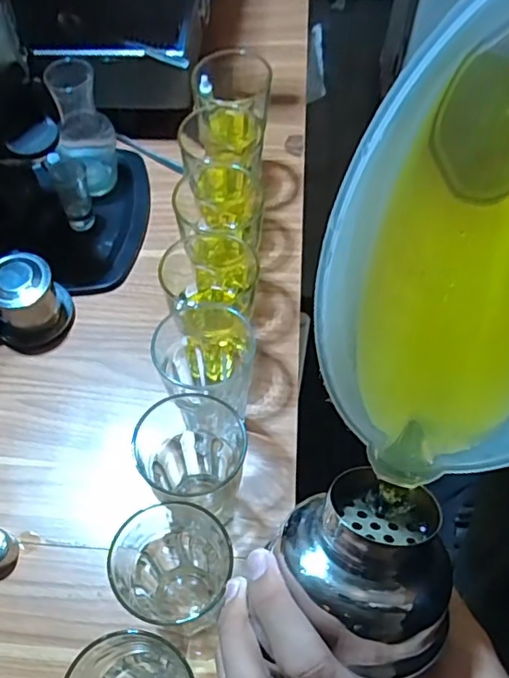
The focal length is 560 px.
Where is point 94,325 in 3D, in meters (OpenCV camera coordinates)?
(-0.187, -0.006, 0.648)

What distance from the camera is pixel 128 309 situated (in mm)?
663

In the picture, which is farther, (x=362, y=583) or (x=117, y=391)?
(x=117, y=391)

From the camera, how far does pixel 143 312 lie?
0.66 m

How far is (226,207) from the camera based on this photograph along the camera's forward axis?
25.95 inches

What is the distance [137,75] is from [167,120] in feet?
0.30

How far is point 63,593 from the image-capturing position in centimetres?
45.6

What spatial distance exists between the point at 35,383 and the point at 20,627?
26.4 cm

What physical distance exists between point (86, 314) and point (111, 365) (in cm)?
8.1

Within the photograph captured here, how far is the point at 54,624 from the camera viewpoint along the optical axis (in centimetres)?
43.8

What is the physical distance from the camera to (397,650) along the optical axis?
188 millimetres

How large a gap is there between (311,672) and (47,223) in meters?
0.66

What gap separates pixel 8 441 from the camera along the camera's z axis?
0.55 meters

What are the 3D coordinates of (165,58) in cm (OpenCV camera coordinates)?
(-11.2, -30.8, 75.4)

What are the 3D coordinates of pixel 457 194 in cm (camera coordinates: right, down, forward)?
(9.9, -6.4, 31.8)

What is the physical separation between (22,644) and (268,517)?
254 mm

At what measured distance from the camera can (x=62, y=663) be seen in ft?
1.37

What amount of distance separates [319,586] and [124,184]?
69.0 cm

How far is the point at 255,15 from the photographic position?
3.395 ft
